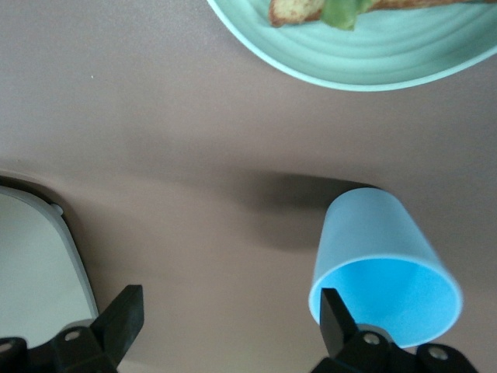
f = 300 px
The axial distance from the jaws to the pale green bowl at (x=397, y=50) is 1.2 cm.
Horizontally, the pale green bowl is offset from the gripper to the right.
Measured against the claw, the light-blue cup lies right.
The remaining forward travel before the fingers are even with the light-blue cup is 4.4 cm.
